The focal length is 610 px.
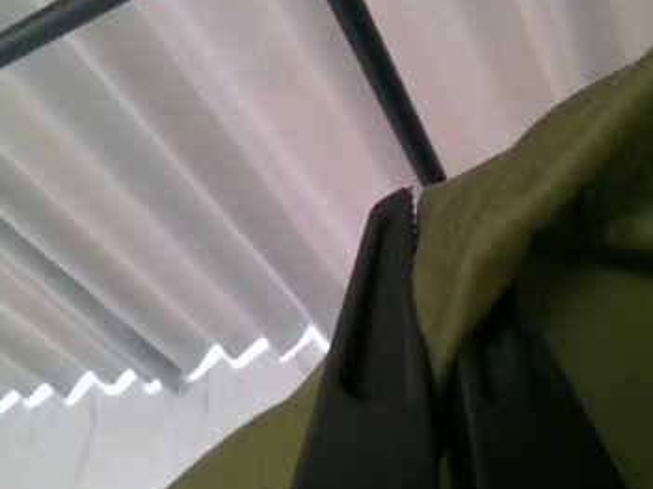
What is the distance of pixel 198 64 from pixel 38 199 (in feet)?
1.916

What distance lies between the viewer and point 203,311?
174.8 centimetres

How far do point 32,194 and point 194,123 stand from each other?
480 millimetres

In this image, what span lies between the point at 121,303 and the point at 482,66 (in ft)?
3.846

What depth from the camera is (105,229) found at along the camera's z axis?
5.078ft

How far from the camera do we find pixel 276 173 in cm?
142.3

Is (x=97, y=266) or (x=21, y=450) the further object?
(x=21, y=450)

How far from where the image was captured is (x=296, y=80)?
1.209 metres

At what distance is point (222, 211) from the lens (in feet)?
4.694

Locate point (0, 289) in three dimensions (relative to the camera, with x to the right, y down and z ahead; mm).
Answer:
(-933, 128, 1787)

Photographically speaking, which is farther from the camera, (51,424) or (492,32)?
(51,424)

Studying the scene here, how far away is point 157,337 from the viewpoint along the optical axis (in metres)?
1.822

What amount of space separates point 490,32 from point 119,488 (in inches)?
60.27

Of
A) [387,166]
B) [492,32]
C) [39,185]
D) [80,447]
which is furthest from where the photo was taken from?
[80,447]

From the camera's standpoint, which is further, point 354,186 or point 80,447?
point 80,447

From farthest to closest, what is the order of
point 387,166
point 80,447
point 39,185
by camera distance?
point 80,447 > point 39,185 > point 387,166

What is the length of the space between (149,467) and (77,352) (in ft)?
1.555

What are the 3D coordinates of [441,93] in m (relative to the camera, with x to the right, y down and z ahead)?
(0.236, -0.307, 1.208)

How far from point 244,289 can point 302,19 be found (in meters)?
0.788

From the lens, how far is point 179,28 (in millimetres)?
1172

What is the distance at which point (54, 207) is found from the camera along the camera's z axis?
4.982 ft

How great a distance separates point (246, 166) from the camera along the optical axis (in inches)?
55.86

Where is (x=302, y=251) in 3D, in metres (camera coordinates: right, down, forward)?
(-0.061, 0.020, 1.579)
